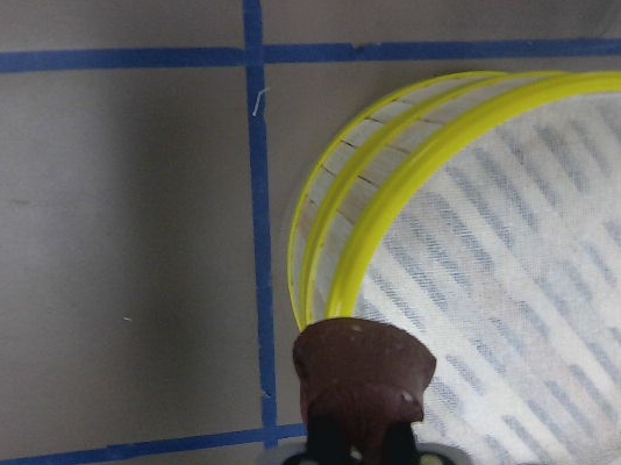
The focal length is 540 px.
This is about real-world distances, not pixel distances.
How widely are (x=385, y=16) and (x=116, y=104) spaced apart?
0.503 feet

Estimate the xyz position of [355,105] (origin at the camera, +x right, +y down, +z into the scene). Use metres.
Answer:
(0.026, -0.073, 0.306)

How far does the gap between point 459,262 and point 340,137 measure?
0.332ft

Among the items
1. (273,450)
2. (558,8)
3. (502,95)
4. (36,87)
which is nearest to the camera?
(502,95)

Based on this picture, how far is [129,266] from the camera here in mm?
311

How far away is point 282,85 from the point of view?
297 millimetres

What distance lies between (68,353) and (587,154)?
0.300 m

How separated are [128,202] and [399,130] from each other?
0.514 ft

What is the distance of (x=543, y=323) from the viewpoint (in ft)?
0.871

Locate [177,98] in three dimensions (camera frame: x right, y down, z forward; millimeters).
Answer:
(-72, -73, 290)

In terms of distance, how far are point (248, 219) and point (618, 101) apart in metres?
0.195

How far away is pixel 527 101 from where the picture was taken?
0.198m

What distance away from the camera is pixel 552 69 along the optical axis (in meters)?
0.319

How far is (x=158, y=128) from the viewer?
29.3 centimetres

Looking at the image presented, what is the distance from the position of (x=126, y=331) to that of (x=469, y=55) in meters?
0.259

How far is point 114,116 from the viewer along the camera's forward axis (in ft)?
0.943

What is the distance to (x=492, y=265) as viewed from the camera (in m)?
0.252

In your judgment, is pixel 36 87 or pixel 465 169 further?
pixel 36 87

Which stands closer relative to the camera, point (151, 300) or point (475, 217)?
point (475, 217)

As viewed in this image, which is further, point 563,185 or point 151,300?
point 151,300

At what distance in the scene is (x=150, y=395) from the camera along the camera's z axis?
33.6cm

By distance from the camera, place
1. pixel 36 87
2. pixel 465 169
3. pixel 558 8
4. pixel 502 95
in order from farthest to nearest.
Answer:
pixel 558 8 → pixel 36 87 → pixel 465 169 → pixel 502 95

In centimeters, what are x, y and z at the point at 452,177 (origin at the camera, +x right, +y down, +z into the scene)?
(6.3, -2.4, 23.6)
